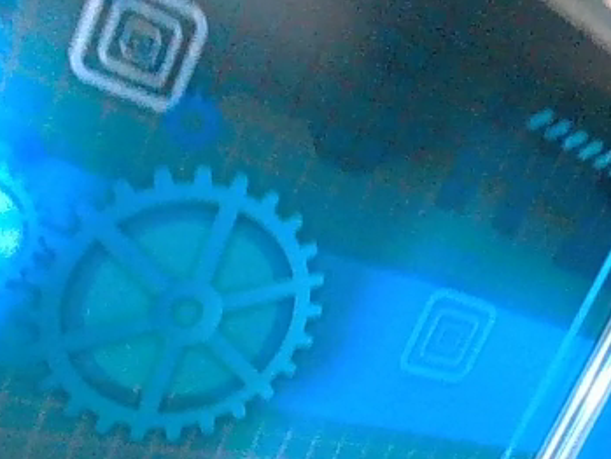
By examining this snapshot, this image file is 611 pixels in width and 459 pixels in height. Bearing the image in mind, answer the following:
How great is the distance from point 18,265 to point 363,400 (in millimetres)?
403

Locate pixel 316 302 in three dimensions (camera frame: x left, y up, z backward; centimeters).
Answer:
(-1.3, -7.8, -73.4)

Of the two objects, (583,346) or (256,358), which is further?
(583,346)

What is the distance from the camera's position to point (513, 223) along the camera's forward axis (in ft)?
2.629

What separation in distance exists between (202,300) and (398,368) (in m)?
0.263

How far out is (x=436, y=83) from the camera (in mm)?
701

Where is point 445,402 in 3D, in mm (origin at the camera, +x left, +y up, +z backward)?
(-182, -224, -857)

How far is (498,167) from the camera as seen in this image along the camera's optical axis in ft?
2.511

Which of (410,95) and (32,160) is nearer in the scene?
(32,160)

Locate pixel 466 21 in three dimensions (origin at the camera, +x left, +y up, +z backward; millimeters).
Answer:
(-163, 209, -688)

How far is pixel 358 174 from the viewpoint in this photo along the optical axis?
0.702m

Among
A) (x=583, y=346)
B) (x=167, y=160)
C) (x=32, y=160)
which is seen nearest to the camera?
(x=32, y=160)

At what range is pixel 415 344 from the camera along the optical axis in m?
0.805

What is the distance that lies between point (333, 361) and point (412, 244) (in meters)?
0.160

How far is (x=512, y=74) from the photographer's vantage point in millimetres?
731

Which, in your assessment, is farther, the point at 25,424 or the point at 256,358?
the point at 256,358

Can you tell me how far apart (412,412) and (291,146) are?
15.11 inches

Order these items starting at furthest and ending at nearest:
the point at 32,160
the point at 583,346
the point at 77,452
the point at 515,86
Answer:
1. the point at 583,346
2. the point at 515,86
3. the point at 77,452
4. the point at 32,160

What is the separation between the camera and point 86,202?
615 mm

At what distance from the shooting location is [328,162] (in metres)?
0.685

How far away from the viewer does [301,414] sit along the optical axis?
77.6 cm

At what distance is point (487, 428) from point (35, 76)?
27.13 inches

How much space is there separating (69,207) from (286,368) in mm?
280
